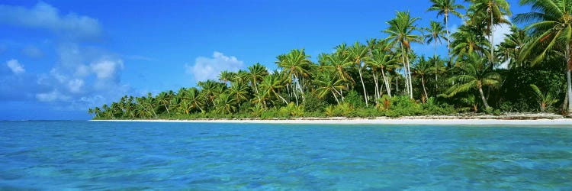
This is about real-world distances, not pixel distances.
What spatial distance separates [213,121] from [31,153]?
162 ft

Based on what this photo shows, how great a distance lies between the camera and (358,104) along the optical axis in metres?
48.8

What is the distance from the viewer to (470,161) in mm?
8070

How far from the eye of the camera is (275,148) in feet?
39.7

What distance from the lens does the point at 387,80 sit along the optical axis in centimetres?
5019

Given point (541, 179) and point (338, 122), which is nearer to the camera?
point (541, 179)

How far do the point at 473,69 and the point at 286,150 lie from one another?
28057 millimetres

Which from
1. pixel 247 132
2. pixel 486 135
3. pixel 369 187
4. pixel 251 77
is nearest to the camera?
pixel 369 187

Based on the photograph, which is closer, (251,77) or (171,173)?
(171,173)

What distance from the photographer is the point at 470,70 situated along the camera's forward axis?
1318 inches

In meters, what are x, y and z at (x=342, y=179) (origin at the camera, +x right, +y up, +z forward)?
(0.96, -1.45, 6.25)

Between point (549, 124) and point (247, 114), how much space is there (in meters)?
43.8

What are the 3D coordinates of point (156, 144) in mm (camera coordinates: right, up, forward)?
(-5274, -1976, 14844)

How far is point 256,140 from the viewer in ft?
51.5

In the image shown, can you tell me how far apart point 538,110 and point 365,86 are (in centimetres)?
2715

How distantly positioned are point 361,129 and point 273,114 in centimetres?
3026

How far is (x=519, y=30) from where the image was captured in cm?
4119

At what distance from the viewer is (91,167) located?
8.28 m

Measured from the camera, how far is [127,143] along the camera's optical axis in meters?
15.6

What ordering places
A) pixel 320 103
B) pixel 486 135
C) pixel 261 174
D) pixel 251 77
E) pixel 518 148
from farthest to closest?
pixel 251 77 → pixel 320 103 → pixel 486 135 → pixel 518 148 → pixel 261 174

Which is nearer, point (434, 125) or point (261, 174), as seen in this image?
point (261, 174)

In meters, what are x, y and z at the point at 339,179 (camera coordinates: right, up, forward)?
(0.92, -1.45, 6.25)

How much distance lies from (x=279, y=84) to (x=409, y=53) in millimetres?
20391
